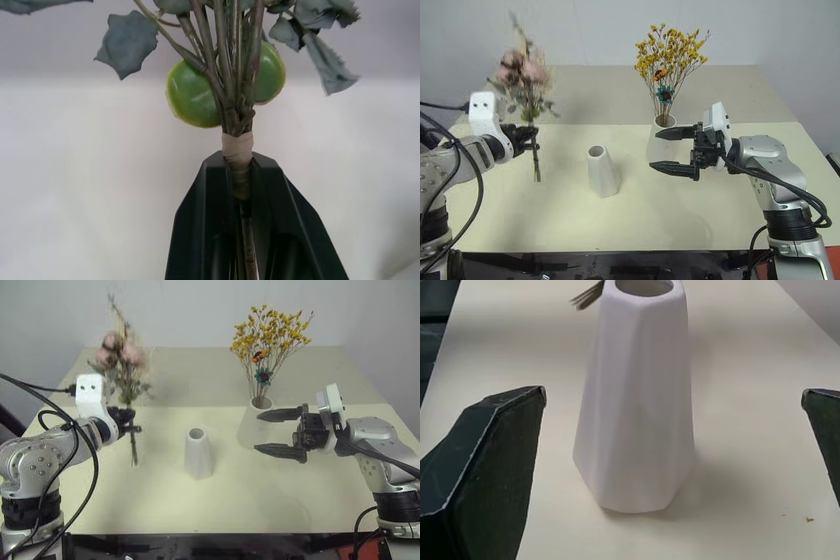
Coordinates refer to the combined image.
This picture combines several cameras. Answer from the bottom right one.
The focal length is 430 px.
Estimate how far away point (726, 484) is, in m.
0.288
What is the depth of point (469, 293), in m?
0.491
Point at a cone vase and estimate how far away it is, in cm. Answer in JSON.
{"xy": [634, 392], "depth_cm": 21.9}
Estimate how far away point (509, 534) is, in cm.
7.6
